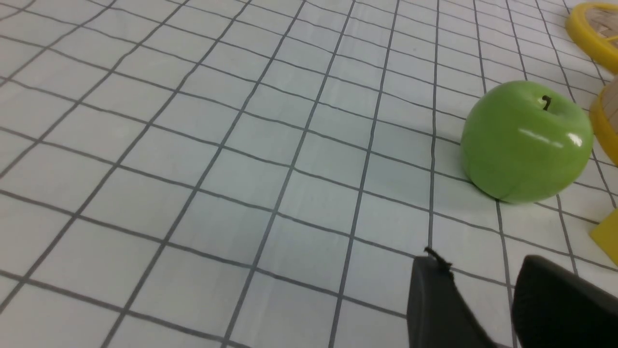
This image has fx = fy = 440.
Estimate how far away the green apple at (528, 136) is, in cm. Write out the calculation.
True size ~ 7.7 cm
Edges: (495, 197), (553, 91)
Size in pixels = sqrt((553 - 495)**2 + (197 - 91)**2) = 121 px
Distance from the camera = focal length * true size / size in pixels = 440 * 7.7 / 121 = 28.0 cm
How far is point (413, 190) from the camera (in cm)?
29.7
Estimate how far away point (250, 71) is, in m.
0.35
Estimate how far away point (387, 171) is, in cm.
30.5
